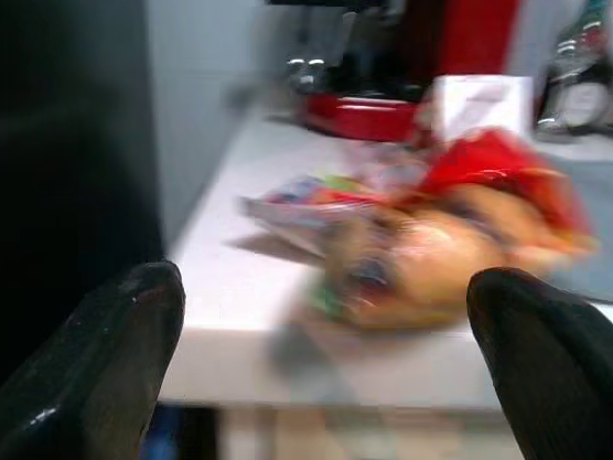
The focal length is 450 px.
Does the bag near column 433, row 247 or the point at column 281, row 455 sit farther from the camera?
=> The point at column 281, row 455.
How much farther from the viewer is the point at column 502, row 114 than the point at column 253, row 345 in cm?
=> 19.2 cm.
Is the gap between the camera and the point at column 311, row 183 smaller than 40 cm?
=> Yes.
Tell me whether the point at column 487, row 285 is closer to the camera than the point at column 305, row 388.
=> Yes.
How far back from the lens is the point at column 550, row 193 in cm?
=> 15.3 cm.
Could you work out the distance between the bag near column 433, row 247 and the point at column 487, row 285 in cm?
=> 3.8 cm.
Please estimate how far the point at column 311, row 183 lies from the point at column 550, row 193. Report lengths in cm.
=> 9.6 cm.
